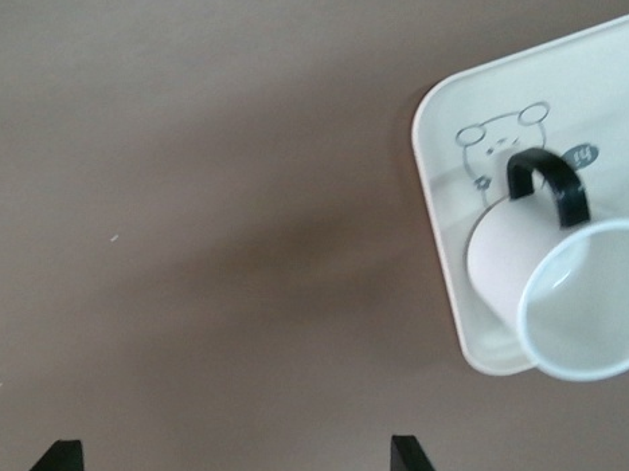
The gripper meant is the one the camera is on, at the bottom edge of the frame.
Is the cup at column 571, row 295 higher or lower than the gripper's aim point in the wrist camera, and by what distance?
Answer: Up by 0.015 metres
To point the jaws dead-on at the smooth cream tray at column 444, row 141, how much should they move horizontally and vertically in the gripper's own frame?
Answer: Right by 0.117 metres; up by 0.117 metres
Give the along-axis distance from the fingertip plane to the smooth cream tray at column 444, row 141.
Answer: Roughly 0.171 metres
